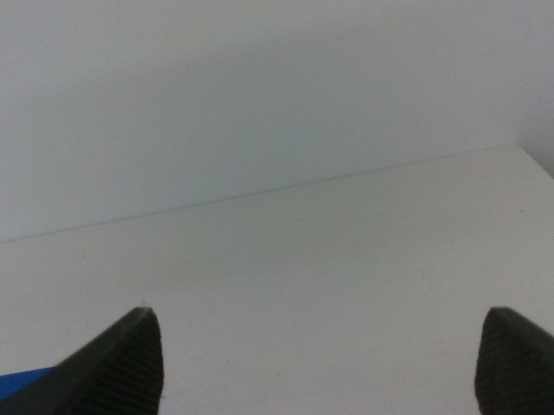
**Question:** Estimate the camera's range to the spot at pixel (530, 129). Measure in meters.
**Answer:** Looks like 0.610 m.

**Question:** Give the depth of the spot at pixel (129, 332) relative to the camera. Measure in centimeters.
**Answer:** The depth is 10.2 cm.

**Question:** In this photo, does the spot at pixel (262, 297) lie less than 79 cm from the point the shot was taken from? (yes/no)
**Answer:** yes

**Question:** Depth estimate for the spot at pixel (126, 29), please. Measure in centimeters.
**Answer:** 58.0 cm.

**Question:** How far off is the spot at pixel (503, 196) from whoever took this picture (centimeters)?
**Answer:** 51.8 cm from the camera.

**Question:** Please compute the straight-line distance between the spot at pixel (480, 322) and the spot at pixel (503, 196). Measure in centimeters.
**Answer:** My estimate is 19.5 cm.

